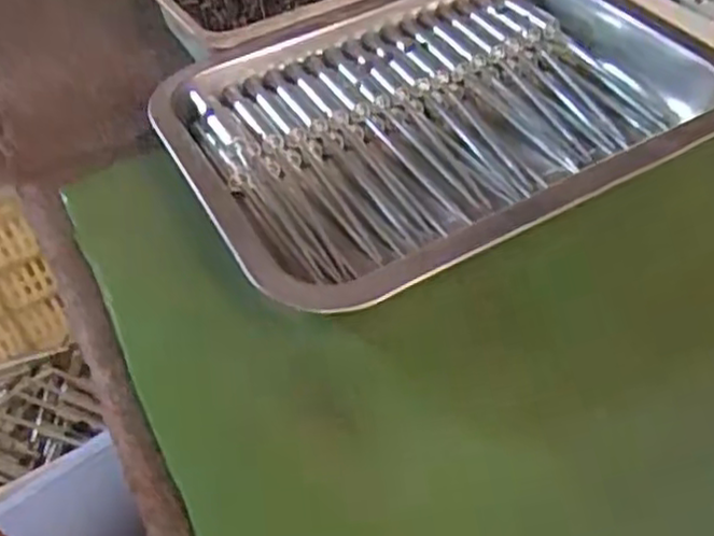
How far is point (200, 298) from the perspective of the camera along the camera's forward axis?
0.335 m

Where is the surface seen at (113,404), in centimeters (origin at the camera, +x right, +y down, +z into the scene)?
(-10.3, 5.7, 32.4)

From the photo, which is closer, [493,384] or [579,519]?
[579,519]

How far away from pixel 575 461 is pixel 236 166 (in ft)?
0.656

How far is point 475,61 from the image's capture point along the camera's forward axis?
1.370 feet

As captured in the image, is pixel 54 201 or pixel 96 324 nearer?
pixel 96 324

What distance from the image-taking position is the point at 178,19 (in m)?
0.422

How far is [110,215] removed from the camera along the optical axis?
37.9 centimetres

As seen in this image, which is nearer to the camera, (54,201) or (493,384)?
(493,384)

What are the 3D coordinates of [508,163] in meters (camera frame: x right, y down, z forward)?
(0.076, -0.054, 0.392)

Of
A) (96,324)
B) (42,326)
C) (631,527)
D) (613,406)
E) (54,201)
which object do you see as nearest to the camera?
(631,527)

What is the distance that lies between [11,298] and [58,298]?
0.186 feet

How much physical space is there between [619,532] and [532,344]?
77 millimetres

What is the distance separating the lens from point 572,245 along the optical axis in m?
0.350

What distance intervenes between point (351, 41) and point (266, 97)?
2.88 inches

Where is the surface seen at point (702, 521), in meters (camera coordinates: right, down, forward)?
(0.119, 0.087, 0.281)

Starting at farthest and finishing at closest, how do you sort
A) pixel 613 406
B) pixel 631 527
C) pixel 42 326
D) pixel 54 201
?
pixel 42 326
pixel 54 201
pixel 613 406
pixel 631 527

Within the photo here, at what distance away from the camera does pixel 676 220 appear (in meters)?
0.349

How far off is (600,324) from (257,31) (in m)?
0.232

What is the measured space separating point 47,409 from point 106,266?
62.4cm

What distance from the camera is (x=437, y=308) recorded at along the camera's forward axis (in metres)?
0.335

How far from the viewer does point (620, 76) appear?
1.373 feet

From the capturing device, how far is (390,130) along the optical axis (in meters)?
0.404
